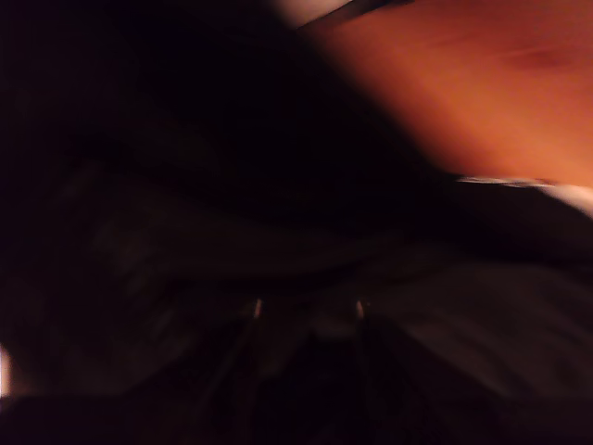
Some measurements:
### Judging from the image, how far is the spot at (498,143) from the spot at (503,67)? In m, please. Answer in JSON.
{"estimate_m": 0.114}

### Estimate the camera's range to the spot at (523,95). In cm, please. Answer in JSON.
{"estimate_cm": 43.2}

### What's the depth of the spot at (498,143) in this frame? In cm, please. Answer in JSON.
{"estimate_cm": 40.5}

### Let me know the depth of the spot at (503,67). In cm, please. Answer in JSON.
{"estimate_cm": 46.2}

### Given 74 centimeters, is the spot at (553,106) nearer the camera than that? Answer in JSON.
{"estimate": true}

